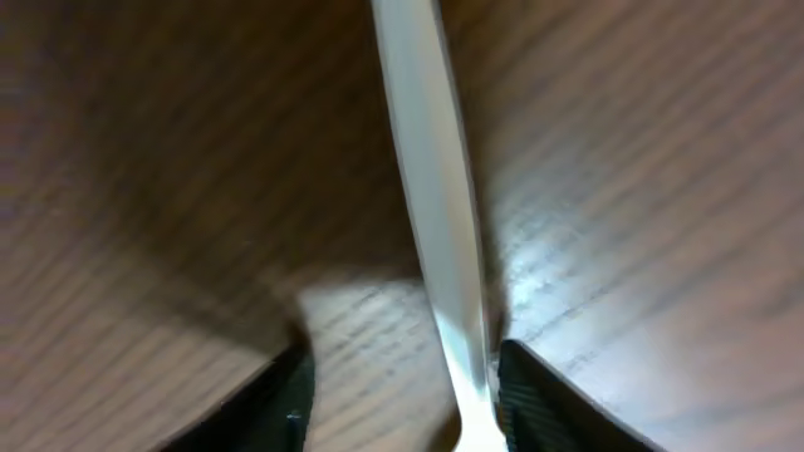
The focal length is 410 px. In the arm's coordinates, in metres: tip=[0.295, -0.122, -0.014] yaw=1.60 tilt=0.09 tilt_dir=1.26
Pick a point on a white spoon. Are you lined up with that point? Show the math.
White spoon: pixel (427, 188)
Going straight down, the gripper lands at: (396, 366)
Error right in the picture ≈ 0.005 m
Error up in the picture ≈ 0.047 m
Picture right, in the arm's axes = (cos(yaw), sin(yaw)) = (cos(1.60), sin(1.60)) = (-0.029, 1.000)
Picture up, in the arm's axes = (-sin(yaw), cos(yaw)) = (-1.000, -0.029)
Move = error right × picture right + error up × picture up = 0.005 × (-0.029, 1.000) + 0.047 × (-1.000, -0.029) = (-0.047, 0.004) m
Goal = tip + move = (0.295, -0.122) + (-0.047, 0.004) = (0.248, -0.118) m
Distance to move = √((-0.047)² + 0.004²) = 0.047 m
Lined up (within 0.02 m)? 0.047 ≥ 0.02, so no
